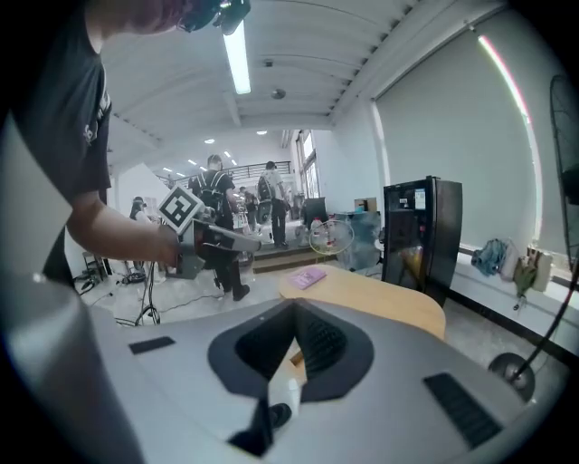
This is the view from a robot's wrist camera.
Prompt: i need the depth for the spot at (407, 251)
A rough figure will do.
Response: About 0.7 m from the camera.

Prompt: is the spot at (354, 219) further away than 4 m from cam
(Y/N)
Response: N

Prompt: Which one is closer to the lens, the spot at (348, 217) or the spot at (320, 111), in this image?
Response: Going with the spot at (348, 217).

Prompt: Please determine how far apart the spot at (310, 256) and the spot at (320, 111) are. A rough figure will do.
Response: Just about 3.0 m.

Prompt: Would the spot at (189, 205) be more than 0.1 m from the camera in this shot? (Y/N)
Response: Y

Prompt: Depth reading at the spot at (334, 251)? A rough figure will do.
Response: Around 2.3 m.

Prompt: What depth would a depth sensor at the camera report for the spot at (310, 256)? A rough figure will do.
Response: 2.4 m, roughly.

